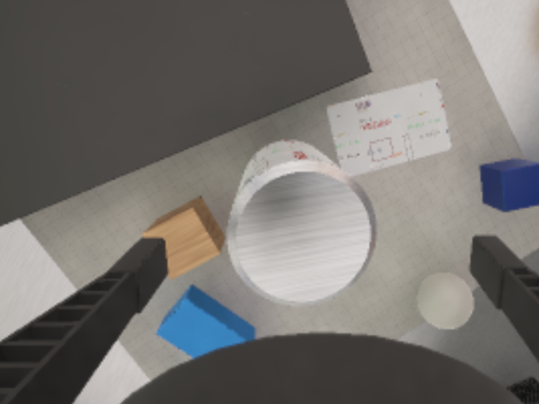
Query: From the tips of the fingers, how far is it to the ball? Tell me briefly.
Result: Distance is 6.8 inches.
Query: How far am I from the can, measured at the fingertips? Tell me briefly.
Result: 1.1 inches from the fingertips.
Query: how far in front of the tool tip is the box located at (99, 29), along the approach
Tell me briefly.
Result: 4.3 inches in the pointing direction.
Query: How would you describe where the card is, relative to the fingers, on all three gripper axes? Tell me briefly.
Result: 2.1 inches right, 0.8 inches up and 6.3 inches forward, relative to the hand.
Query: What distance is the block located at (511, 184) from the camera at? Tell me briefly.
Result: About 11.2 inches.
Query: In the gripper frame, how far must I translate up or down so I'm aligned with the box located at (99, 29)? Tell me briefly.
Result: Target offset 3.3 inches up.
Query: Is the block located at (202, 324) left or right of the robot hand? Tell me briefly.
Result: That's left.
